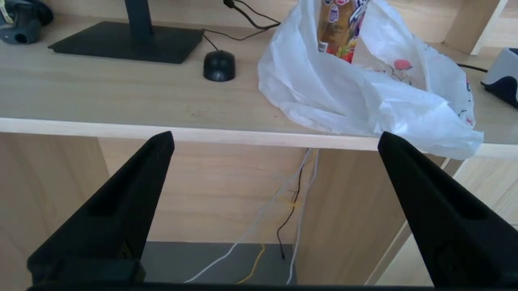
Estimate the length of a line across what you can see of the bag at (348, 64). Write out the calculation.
True size ≈ 27.8 cm
Edges: (267, 48), (470, 90)
Size in the image = √((470 − 267)² + (90 − 48)²) = 207 px
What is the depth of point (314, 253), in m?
0.89
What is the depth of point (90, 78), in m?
0.38
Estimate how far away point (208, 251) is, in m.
1.18
